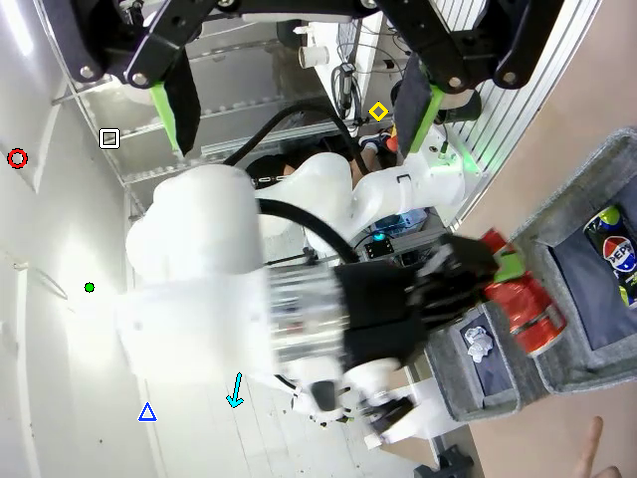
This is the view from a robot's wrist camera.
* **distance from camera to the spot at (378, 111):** 1.1 m
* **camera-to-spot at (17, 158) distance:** 1.8 m
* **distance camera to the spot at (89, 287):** 2.5 m
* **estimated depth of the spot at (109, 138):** 3.1 m
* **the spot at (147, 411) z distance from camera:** 2.8 m
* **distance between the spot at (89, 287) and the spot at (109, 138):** 1.5 m
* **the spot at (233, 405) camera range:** 3.0 m
